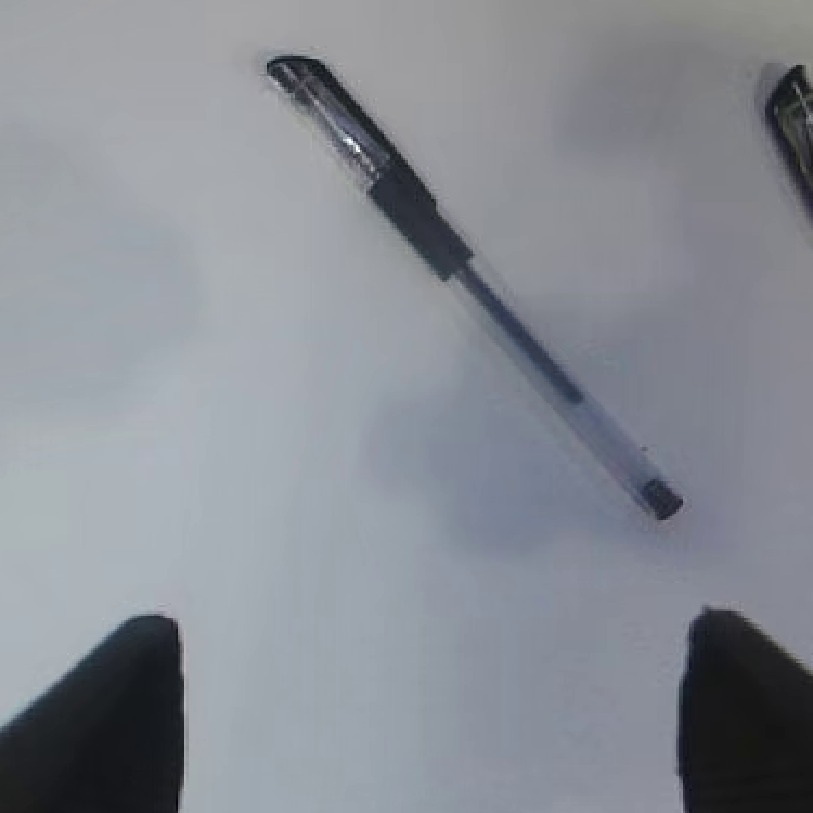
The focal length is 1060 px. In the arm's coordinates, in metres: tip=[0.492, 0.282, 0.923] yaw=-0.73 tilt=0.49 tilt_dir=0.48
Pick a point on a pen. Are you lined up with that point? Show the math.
Pen: at (315, 92)
Going straight down, the gripper lands at: (318, 587)
Gap right in the picture ~ -0.004 m
Gap up in the picture ~ 0.121 m
Picture right, in the arm's axes = (cos(yaw), sin(yaw)) = (cos(-0.73), sin(-0.73)) = (0.745, -0.667)
Picture up, in the arm's axes = (-sin(yaw), cos(yaw)) = (0.667, 0.745)
Move = gap right * picture right + gap up * picture up = -0.004 * (0.745, -0.667) + 0.121 * (0.667, 0.745) = (0.078, 0.093) m
Target = tip + move = (0.492, 0.282) + (0.078, 0.093) = (0.570, 0.375) m
Distance to move = sqrt(0.078**2 + 0.093**2) = 0.121 m
Lined up (within 0.02 m)? 0.121 >= 0.02, so no
